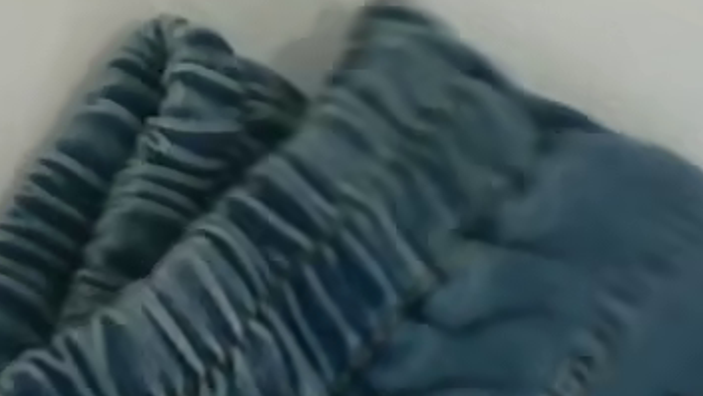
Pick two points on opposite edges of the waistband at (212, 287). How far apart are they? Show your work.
Actual size ~ 6.8 cm
Endpoints: (49, 149), (332, 388)
Size in the image = sqrt((332 - 49)**2 + (388 - 149)**2) = 370 px
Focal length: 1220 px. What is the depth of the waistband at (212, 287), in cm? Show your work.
Distance from the camera = focal length * actual size / size in the image = 1220 * 6.8 / 370 = 22.4 cm
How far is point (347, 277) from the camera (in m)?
0.24
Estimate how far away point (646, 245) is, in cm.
28.4
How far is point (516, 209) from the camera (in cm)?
26.4
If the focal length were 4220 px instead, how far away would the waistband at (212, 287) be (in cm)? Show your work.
Distance from the camera = focal length * actual size / size in the image = 4220 * 6.8 / 370 = 77.6 cm
